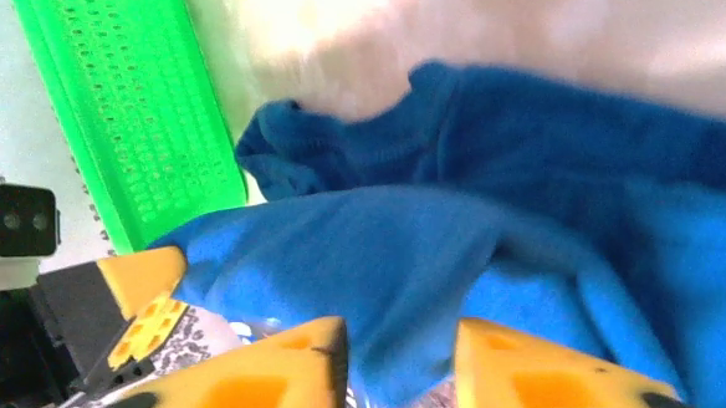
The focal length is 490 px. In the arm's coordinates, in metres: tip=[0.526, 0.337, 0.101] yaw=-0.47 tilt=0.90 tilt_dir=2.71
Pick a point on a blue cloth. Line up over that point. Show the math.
Blue cloth: at (618, 228)
Going straight down, the gripper lands at: (603, 210)
Error right in the picture ≈ 0.006 m
Error up in the picture ≈ -0.003 m
Picture right, in the arm's axes = (cos(yaw), sin(yaw)) = (cos(-0.47), sin(-0.47)) = (0.892, -0.453)
Picture up, in the arm's axes = (-sin(yaw), cos(yaw)) = (0.453, 0.892)
Move = error right × picture right + error up × picture up = 0.006 × (0.892, -0.453) + (-0.003) × (0.453, 0.892) = (0.004, -0.005) m
Goal = tip + move = (0.526, 0.337) + (0.004, -0.005) = (0.530, 0.332) m
Length of the move = √(0.004² + (-0.005)²) = 0.006 m
Lined up to begin with (within 0.02 m)? 0.006 < 0.02, so yes
